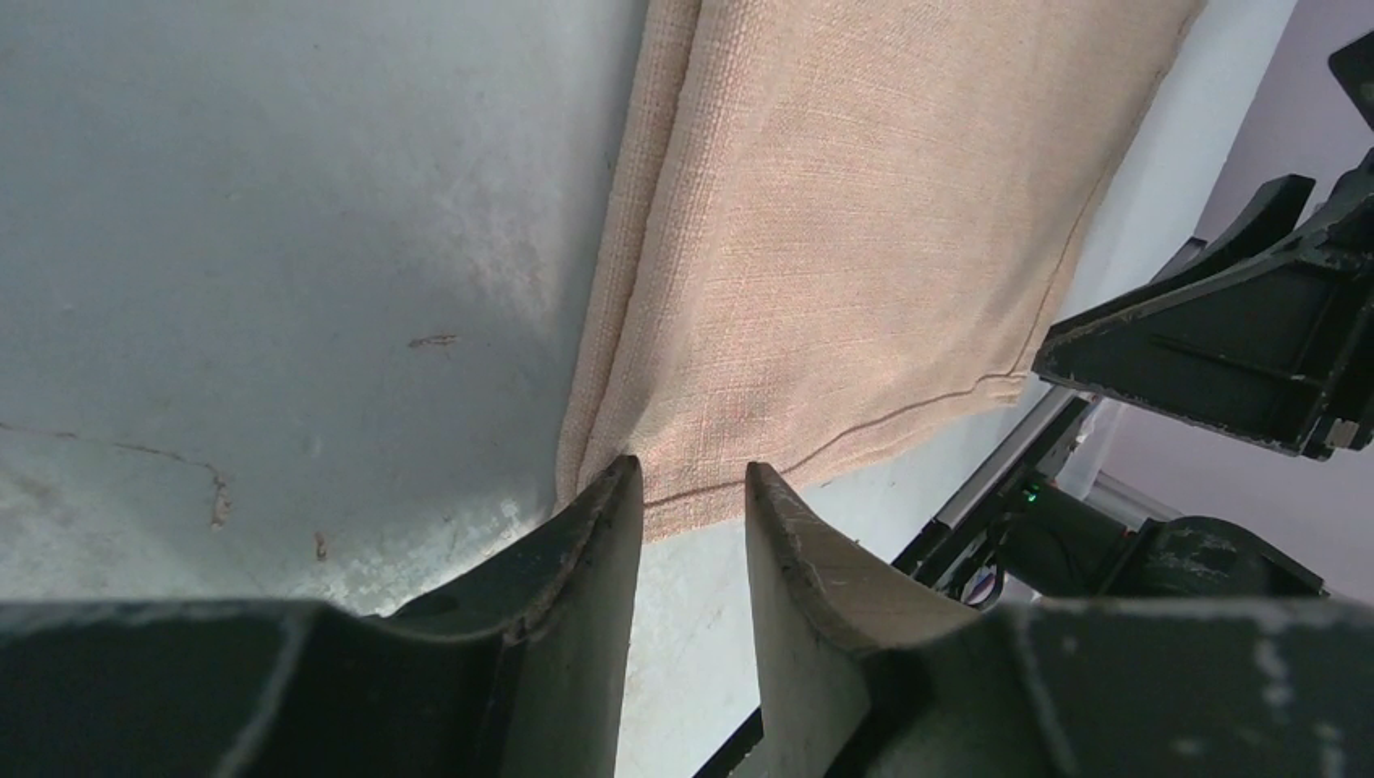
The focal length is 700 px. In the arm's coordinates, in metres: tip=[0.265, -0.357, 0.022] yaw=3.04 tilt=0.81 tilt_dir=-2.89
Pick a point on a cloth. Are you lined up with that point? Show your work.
Cloth: pixel (859, 243)
Where the gripper would land if lowered straight down: (658, 457)
Offset right in the picture: about 0.068 m
Offset up in the picture: about 0.030 m
Picture right, in the arm's axes = (cos(yaw), sin(yaw)) = (cos(3.04), sin(3.04)) = (-0.995, 0.101)
Picture up, in the arm's axes = (-sin(yaw), cos(yaw)) = (-0.101, -0.995)
Move = offset right * picture right + offset up * picture up = 0.068 * (-0.995, 0.101) + 0.030 * (-0.101, -0.995) = (-0.071, -0.023) m
Target = tip + move = (0.265, -0.357) + (-0.071, -0.023) = (0.194, -0.380) m
Length of the move = sqrt((-0.071)^2 + (-0.023)^2) = 0.075 m
Lined up (within 0.02 m)? 0.075 >= 0.02, so no
